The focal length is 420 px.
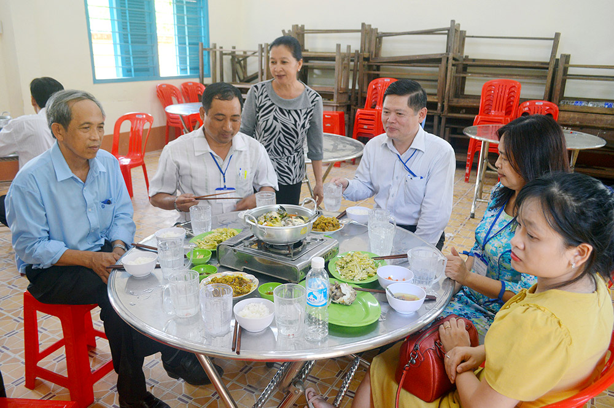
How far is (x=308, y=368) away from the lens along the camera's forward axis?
2.00 meters

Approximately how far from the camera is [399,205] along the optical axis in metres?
2.54

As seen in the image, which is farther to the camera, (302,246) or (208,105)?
(208,105)

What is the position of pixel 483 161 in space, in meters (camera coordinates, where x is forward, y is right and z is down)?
(5.03, 2.09, -0.50)

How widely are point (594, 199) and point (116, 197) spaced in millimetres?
2040

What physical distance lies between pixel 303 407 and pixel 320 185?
1521 mm

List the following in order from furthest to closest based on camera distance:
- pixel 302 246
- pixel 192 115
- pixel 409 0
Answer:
1. pixel 409 0
2. pixel 192 115
3. pixel 302 246

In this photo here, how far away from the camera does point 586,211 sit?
112 cm

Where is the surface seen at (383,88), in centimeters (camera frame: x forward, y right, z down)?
(680, 122, -186)

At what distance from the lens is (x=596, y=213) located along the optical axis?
1.13m

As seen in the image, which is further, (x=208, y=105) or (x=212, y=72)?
(x=212, y=72)

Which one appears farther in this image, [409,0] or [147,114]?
[409,0]

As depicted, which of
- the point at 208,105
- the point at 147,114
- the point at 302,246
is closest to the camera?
the point at 302,246

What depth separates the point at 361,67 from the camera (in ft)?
23.4

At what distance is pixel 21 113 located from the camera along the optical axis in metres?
5.48

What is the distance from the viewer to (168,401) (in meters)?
2.11

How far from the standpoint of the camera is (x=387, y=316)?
141 cm

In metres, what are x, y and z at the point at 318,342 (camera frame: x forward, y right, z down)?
(1.27, 0.04, 0.41)

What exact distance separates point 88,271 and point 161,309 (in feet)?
2.30

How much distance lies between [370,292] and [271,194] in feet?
2.76

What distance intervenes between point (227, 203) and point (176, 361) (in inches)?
34.0

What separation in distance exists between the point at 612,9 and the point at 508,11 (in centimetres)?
135

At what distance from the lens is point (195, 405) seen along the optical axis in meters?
2.10
